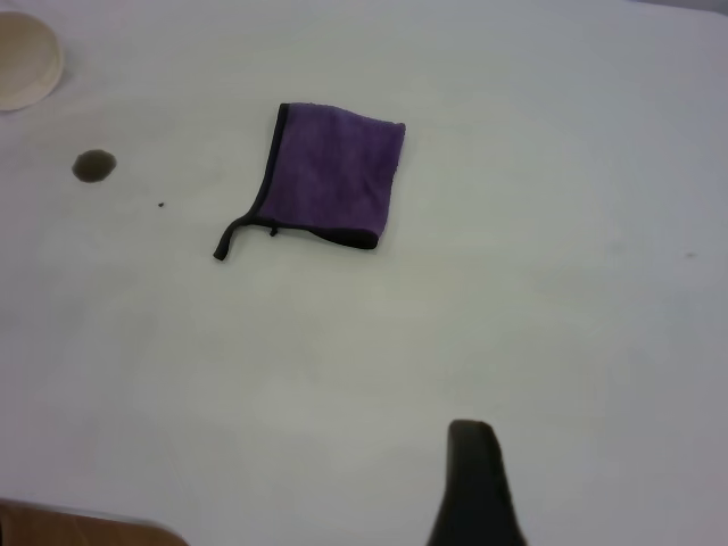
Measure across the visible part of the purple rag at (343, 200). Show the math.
True size ≈ 10.6 cm
Edge pixels: (264, 180), (387, 211)
Size in the image = √((387 - 264)² + (211 - 180)²) = 127 px
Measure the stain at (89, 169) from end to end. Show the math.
True size ≈ 3.2 cm
Edge pixels: (79, 179), (106, 153)
Size in the image = √((106 - 79)² + (179 - 153)²) = 37 px
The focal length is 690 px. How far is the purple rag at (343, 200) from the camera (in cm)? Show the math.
Depth = focal length · true size / size in the image = 690 · 10.6 / 127 = 57.6 cm
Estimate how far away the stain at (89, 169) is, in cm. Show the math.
Depth = focal length · true size / size in the image = 690 · 3.2 / 37 = 59.7 cm
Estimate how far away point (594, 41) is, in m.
0.685
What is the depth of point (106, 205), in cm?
56.7
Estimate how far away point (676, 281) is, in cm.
54.5
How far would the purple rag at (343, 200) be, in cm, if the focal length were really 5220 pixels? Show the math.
Depth = focal length · true size / size in the image = 5220 · 10.6 / 127 = 435.7 cm
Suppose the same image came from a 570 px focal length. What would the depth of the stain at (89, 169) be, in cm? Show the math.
Depth = focal length · true size / size in the image = 570 · 3.2 / 37 = 49.3 cm
